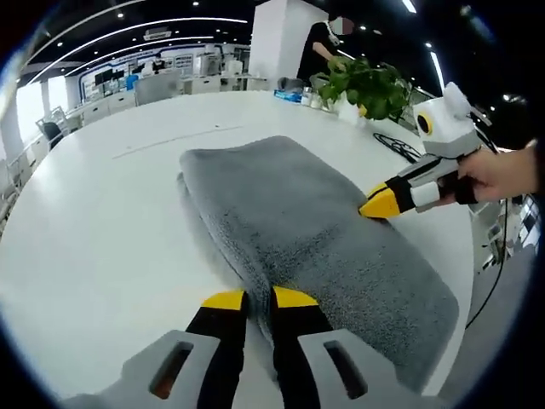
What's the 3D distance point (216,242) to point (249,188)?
Around 63 millimetres.
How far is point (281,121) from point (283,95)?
Around 433 millimetres.
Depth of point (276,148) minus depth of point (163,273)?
Around 115 millimetres.
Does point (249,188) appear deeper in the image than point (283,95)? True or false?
False.
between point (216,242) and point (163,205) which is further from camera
Point (163,205).
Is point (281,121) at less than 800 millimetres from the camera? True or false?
True.
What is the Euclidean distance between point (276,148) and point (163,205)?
Around 162 millimetres.
